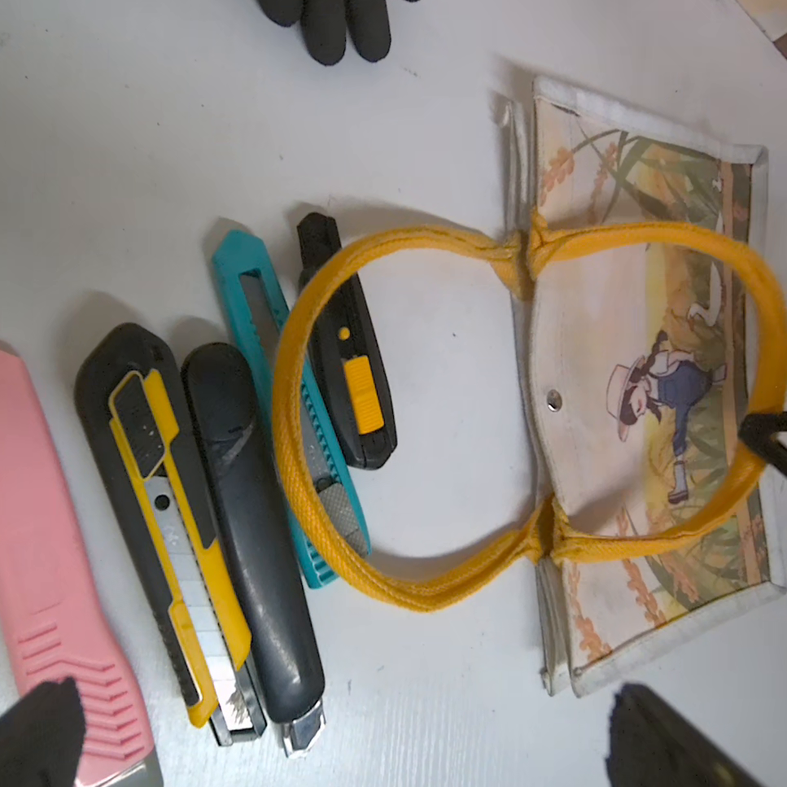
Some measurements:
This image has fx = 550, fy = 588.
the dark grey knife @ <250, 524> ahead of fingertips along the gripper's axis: 105 millimeters
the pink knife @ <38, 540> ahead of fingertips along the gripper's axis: 76 millimeters
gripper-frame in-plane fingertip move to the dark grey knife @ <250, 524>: 36 millimeters left; 46 millimeters down
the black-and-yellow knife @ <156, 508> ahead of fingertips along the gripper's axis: 94 millimeters
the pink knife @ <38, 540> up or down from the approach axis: down
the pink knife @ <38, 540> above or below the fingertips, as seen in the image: above
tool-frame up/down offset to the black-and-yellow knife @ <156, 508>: 30 millimeters down
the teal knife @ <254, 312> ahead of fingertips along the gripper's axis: 153 millimeters
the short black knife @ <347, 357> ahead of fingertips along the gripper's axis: 160 millimeters
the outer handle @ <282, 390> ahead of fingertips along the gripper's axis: 133 millimeters
